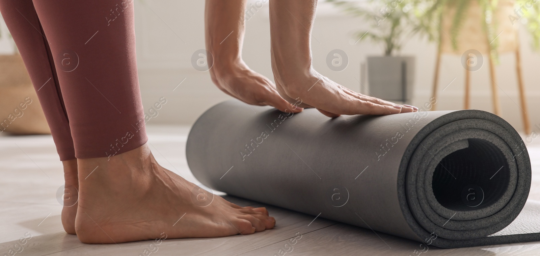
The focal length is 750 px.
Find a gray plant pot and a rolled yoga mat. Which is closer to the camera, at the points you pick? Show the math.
Gray plant pot: at (391, 78), depth ≈ 255.5 cm
Rolled yoga mat: at (375, 171), depth ≈ 97.8 cm
Comparison: 97.8 < 255.5
Answer: rolled yoga mat
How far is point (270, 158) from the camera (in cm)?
115.0
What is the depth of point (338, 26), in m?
2.882
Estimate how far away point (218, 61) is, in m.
1.258
